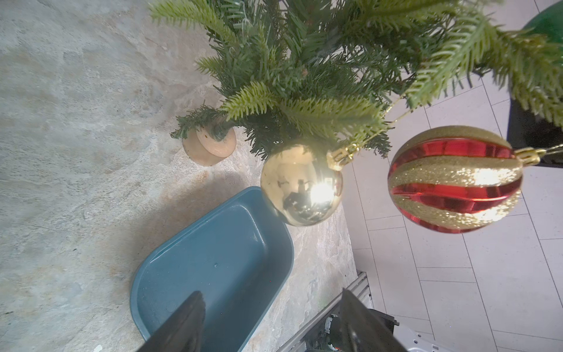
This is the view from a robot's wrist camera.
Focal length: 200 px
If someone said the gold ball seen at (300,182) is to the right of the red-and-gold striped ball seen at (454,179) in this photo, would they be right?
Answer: No
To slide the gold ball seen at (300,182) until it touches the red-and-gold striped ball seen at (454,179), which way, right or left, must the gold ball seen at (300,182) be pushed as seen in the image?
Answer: Right
